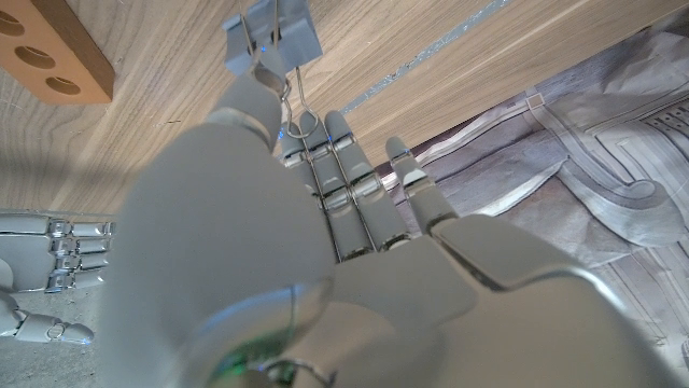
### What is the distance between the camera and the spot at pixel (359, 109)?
Approximately 40.9 centimeters.

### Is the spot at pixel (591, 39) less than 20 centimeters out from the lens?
No.

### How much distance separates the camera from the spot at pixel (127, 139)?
Approximately 34.4 centimeters.

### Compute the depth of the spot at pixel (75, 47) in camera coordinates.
Approximately 20.0 centimeters.

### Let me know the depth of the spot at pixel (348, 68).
Approximately 32.5 centimeters.

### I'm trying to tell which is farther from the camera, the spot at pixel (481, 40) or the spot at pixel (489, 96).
The spot at pixel (489, 96).

